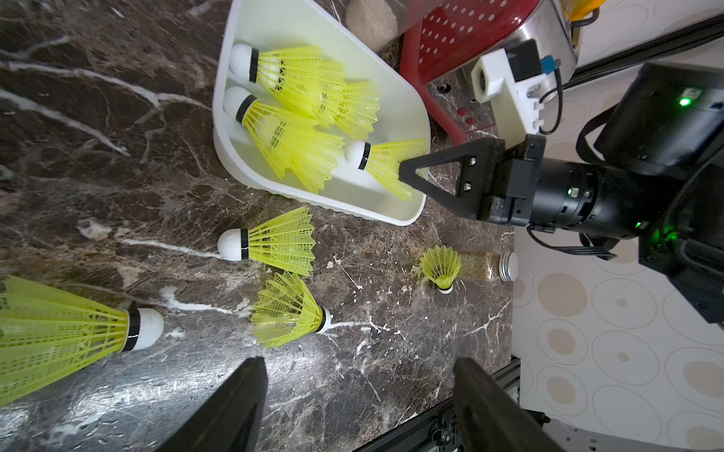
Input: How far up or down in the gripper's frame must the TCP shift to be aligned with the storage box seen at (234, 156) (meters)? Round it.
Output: 0.05 meters up
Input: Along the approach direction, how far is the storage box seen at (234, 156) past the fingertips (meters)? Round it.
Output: 0.12 meters
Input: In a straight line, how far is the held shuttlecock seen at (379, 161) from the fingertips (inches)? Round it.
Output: 8 inches
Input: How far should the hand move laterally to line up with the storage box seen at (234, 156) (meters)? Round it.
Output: 0.09 meters left
